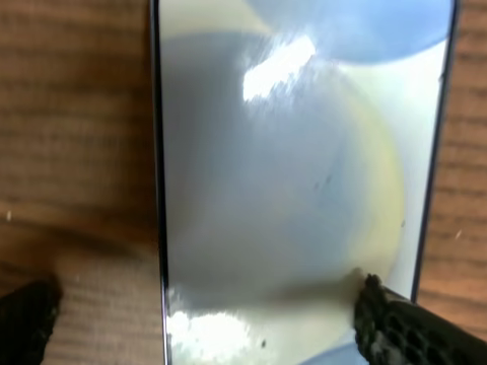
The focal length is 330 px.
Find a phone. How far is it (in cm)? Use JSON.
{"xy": [300, 81], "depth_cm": 8.1}
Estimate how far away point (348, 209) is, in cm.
8.9
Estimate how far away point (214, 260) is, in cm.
9.1
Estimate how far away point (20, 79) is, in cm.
8.4
